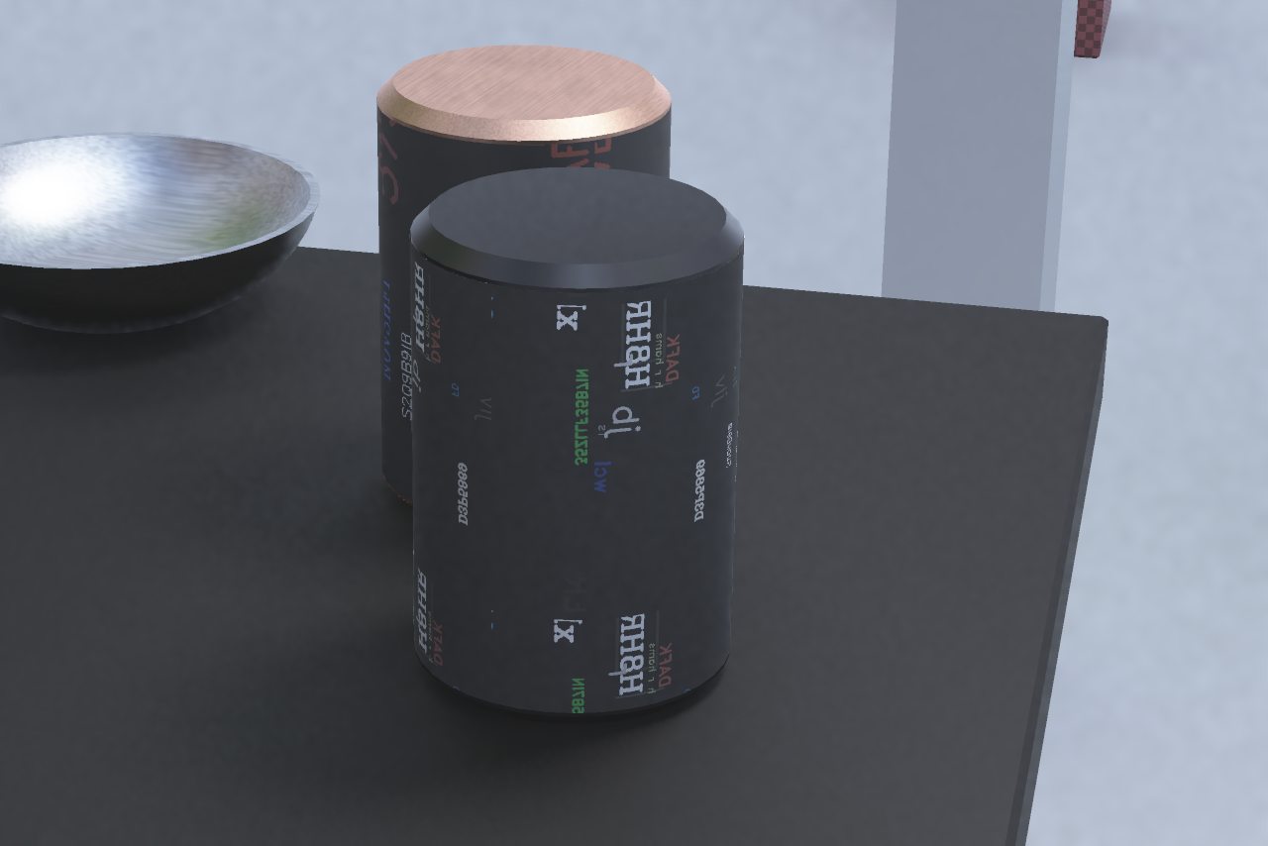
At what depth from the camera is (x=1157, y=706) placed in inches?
88.31

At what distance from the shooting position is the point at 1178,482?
261.4 cm

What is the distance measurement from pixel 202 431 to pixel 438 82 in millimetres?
133

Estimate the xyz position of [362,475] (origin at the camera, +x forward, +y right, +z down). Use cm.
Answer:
(82.7, -7.2, 1.4)

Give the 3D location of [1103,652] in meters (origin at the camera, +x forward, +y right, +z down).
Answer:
(2.321, 0.350, 0.171)

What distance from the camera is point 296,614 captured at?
0.749 metres

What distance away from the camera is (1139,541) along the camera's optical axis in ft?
8.217

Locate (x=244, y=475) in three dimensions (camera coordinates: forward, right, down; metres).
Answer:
(0.825, -0.103, 0.014)

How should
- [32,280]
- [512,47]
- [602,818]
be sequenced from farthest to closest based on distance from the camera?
[32,280] > [512,47] > [602,818]

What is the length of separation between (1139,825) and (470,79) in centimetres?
140.4

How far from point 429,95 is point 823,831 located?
22.0 centimetres

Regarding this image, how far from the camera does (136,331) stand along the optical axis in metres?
0.917

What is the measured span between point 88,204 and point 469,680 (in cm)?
33.6

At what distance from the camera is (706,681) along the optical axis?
2.333 feet

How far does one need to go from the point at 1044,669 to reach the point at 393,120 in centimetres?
20.7

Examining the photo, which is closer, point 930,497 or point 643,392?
point 643,392

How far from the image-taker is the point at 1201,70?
375.5 centimetres

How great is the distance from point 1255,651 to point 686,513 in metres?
1.709

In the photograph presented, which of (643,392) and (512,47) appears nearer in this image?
(643,392)

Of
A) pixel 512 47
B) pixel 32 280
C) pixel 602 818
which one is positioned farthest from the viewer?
pixel 32 280

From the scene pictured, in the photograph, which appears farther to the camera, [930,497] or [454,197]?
[930,497]

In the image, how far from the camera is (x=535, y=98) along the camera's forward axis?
0.768m

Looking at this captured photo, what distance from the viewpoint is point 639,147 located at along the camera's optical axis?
2.509 feet
